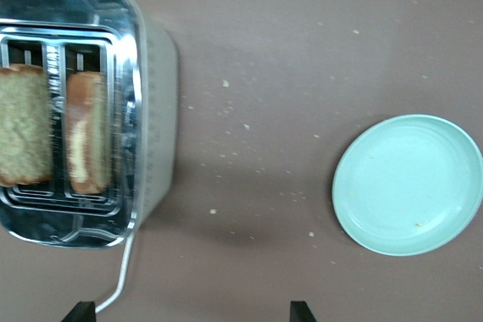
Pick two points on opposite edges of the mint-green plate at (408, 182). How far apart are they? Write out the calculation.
True size ≈ 20.0 cm
Edge pixels: (407, 115), (407, 255)
Size in the image = 255 - 115 = 140 px
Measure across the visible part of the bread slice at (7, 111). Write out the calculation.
True size ≈ 9.9 cm
Edge pixels: (6, 68), (11, 186)
Size in the image = √((11 - 6)² + (186 - 68)²) = 118 px
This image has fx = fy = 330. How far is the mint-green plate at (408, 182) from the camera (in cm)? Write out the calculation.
Distance from the camera = focal length × true size / size in the image = 330 × 20.0 / 140 = 47.1 cm
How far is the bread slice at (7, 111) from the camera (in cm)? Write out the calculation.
Distance from the camera = focal length × true size / size in the image = 330 × 9.9 / 118 = 27.7 cm
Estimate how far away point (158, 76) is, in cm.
34.2
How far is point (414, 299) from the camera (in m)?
0.51
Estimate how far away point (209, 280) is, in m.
0.53
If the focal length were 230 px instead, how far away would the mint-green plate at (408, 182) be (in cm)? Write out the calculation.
Distance from the camera = focal length × true size / size in the image = 230 × 20.0 / 140 = 32.9 cm
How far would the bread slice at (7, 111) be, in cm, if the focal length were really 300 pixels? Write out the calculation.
Distance from the camera = focal length × true size / size in the image = 300 × 9.9 / 118 = 25.2 cm
